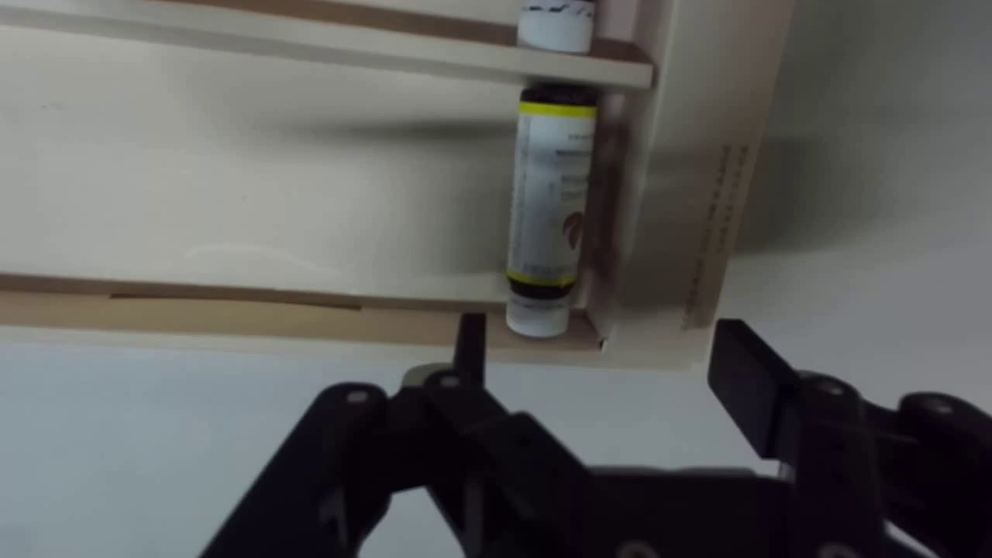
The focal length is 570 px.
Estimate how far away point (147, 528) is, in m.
0.23
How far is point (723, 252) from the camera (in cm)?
17.4
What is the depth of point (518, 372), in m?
0.22
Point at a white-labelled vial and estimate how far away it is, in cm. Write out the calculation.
Position in the image: (550, 187)
Opposite edges: (532, 337), (560, 84)
Apparent size = sqrt((560 - 532)**2 + (337 - 84)**2) = 255 px
Actual size ~ 7.8 cm
Depth = focal length * actual size / apparent size = 570 * 7.8 / 255 = 17.4 cm
